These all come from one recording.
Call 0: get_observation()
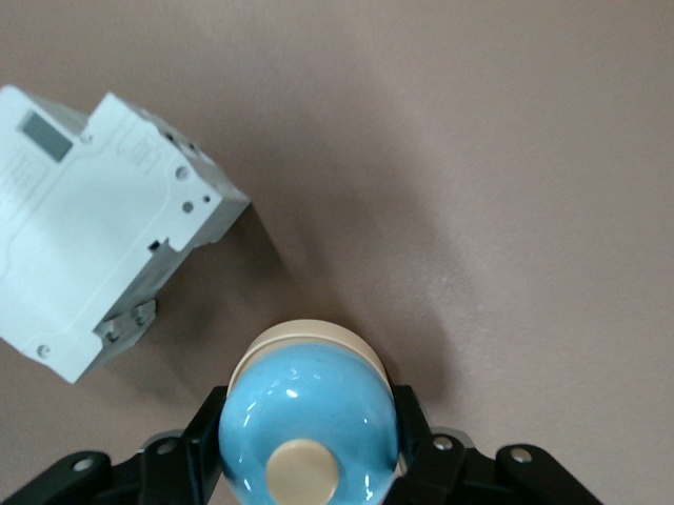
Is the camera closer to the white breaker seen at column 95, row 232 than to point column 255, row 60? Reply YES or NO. YES
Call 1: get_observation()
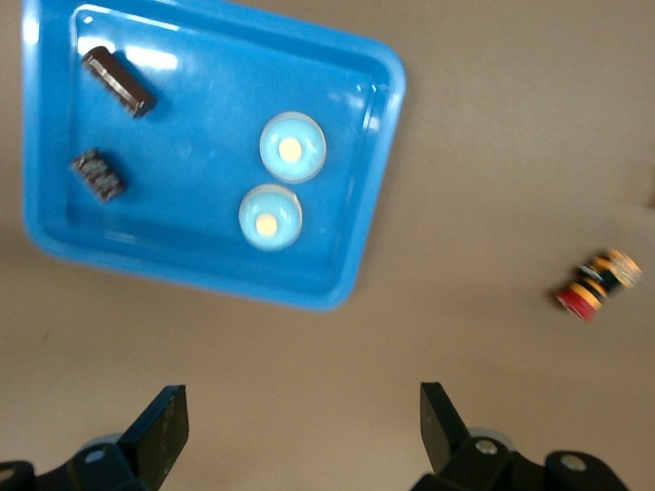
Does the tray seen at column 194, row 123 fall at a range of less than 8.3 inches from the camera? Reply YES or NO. NO
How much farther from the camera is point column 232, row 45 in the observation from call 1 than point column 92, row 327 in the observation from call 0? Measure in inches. 9.8 inches
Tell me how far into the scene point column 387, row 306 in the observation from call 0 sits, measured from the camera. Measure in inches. 5.9 inches
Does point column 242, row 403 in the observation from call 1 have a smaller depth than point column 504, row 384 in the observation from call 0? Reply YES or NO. NO
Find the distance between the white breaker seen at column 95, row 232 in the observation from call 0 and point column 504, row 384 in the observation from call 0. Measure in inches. 5.8 inches
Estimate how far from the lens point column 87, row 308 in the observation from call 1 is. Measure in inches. 17.6 inches
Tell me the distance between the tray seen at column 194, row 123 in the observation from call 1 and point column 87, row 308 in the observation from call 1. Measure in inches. 9.7 inches
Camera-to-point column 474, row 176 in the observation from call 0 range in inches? 5.7 inches
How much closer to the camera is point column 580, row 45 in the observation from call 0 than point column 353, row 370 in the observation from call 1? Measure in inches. 13.3 inches
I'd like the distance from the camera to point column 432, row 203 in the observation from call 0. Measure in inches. 5.7 inches
